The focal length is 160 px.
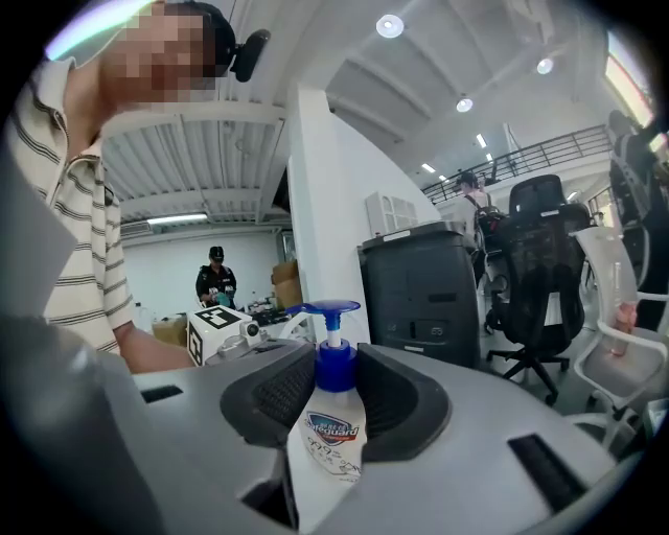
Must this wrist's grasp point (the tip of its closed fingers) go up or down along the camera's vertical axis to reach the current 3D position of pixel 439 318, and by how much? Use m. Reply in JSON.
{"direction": "down", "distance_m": 0.175}

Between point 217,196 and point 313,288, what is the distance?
2.929 metres

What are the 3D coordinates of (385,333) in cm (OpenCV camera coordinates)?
(27.9, 37.3, 82.1)

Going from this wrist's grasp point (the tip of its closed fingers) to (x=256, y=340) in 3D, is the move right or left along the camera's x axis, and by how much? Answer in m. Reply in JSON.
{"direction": "left", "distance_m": 0.100}

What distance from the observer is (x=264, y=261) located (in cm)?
383.6

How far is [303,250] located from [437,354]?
2.887ft

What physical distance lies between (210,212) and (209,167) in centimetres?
148.9

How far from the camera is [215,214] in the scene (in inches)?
120.17

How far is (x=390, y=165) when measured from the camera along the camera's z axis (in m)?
2.678

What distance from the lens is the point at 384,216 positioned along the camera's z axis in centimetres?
201.6

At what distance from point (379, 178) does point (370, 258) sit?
2.194m

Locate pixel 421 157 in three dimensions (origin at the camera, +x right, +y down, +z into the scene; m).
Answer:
(3.118, -3.962, 4.596)

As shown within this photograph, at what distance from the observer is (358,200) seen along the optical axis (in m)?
2.086

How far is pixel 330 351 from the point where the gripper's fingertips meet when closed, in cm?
0.9

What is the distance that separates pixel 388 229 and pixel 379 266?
142.6 cm

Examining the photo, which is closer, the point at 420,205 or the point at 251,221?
the point at 420,205

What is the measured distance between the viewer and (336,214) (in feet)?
2.651

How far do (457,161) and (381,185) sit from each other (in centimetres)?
449.2

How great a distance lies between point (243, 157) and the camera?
1782 millimetres

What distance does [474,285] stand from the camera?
1.889 ft

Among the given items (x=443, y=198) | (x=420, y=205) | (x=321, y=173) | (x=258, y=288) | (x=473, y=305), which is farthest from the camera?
(x=443, y=198)

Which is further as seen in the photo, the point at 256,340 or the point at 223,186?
the point at 223,186

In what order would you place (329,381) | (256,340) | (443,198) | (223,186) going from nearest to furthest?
1. (329,381)
2. (256,340)
3. (223,186)
4. (443,198)

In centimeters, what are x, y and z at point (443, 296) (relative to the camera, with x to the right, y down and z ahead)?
(47.1, 12.7, 60.2)

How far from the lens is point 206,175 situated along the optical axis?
1.848 meters

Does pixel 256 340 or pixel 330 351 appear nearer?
pixel 330 351

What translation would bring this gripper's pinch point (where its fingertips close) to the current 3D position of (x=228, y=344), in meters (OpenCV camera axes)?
(-0.123, 0.041, 0.053)
